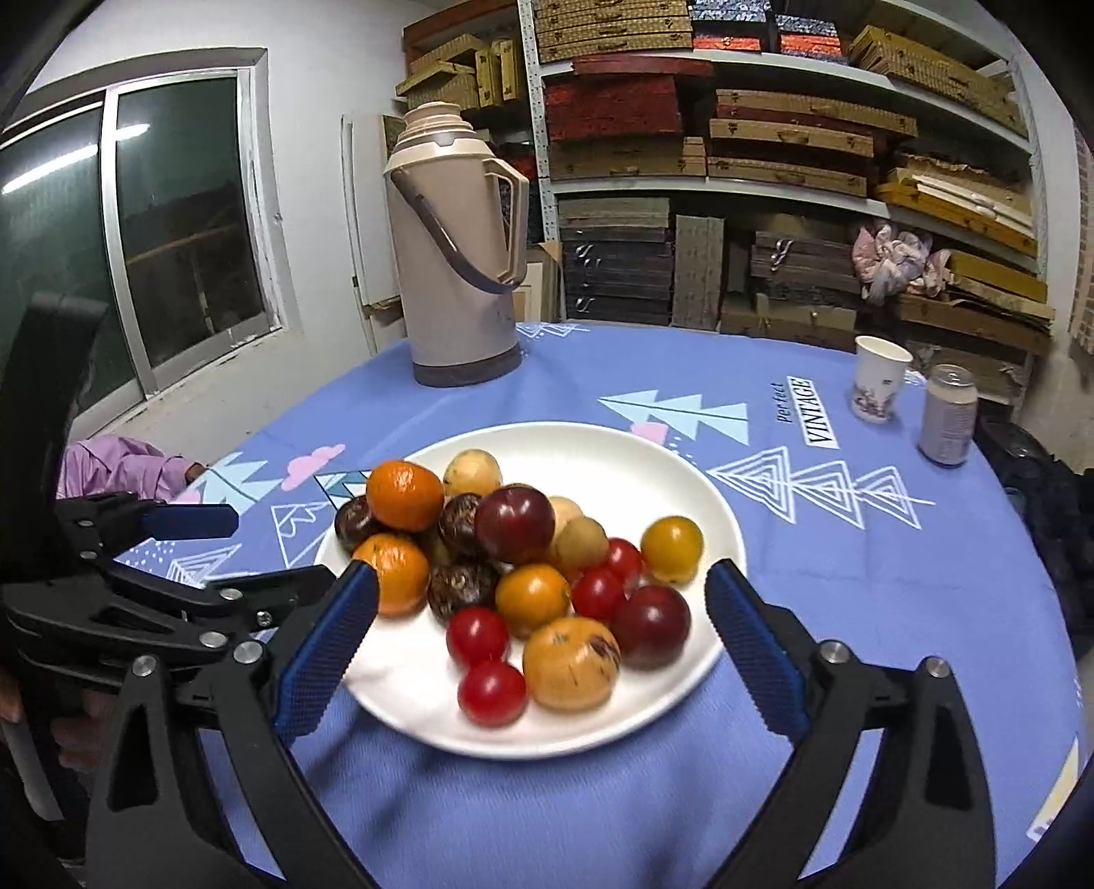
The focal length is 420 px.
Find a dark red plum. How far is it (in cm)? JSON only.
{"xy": [514, 523], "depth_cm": 19.7}
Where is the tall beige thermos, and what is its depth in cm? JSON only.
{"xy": [458, 253], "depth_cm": 43.3}
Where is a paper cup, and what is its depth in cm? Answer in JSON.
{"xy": [881, 379], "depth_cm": 33.5}
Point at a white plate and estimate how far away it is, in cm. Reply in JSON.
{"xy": [602, 444], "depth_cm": 32.3}
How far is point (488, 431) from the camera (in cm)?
34.1
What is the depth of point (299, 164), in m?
1.03
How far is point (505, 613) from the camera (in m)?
0.20
